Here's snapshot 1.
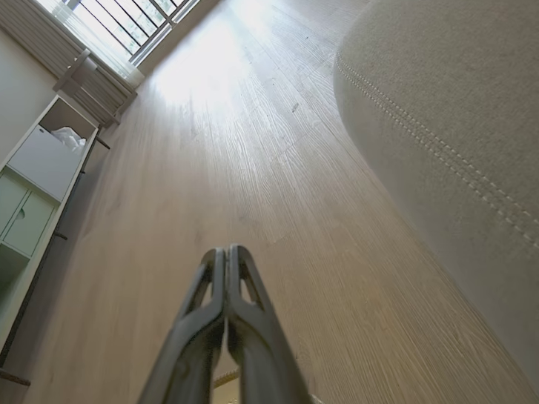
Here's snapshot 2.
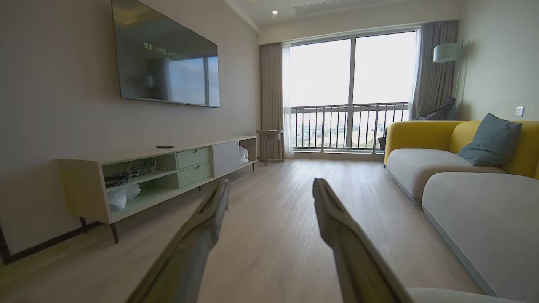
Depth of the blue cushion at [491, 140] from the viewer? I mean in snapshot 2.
126.6 cm
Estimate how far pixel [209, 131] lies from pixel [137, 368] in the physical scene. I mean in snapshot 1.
91.6 cm
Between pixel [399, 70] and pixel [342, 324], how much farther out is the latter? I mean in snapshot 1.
27.7 cm
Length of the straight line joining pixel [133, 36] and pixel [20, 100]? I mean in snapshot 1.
119.7 cm
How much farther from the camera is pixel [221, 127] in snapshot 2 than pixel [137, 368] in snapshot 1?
161.8 cm
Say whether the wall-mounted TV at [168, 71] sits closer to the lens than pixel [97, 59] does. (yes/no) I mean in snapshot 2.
No
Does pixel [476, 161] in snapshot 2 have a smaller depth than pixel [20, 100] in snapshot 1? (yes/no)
Yes
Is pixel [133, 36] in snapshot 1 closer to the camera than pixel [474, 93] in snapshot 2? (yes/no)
No
